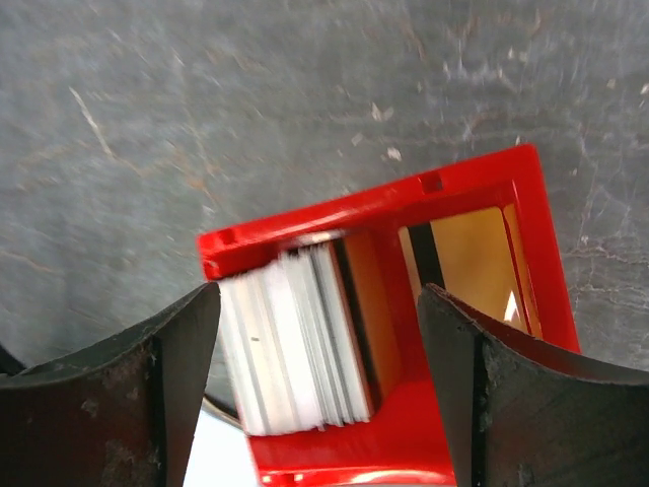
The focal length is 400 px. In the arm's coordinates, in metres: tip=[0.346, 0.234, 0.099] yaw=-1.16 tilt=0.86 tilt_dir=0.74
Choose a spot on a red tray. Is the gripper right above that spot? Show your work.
Red tray: at (400, 446)
Going straight down, the gripper lands at: (352, 273)
Offset right in the picture ≈ 0.028 m
Offset up in the picture ≈ -0.072 m
Picture right, in the arm's axes = (cos(yaw), sin(yaw)) = (cos(-1.16), sin(-1.16)) = (0.399, -0.917)
Picture up, in the arm's axes = (-sin(yaw), cos(yaw)) = (0.917, 0.399)
Move = offset right * picture right + offset up * picture up = 0.028 * (0.399, -0.917) + (-0.072) * (0.917, 0.399) = (-0.055, -0.054) m
Goal = tip + move = (0.346, 0.234) + (-0.055, -0.054) = (0.291, 0.180) m
Length of the move = sqrt((-0.055)^2 + (-0.054)^2) = 0.077 m
Lined up (within 0.02 m)? 0.077 >= 0.02, so no
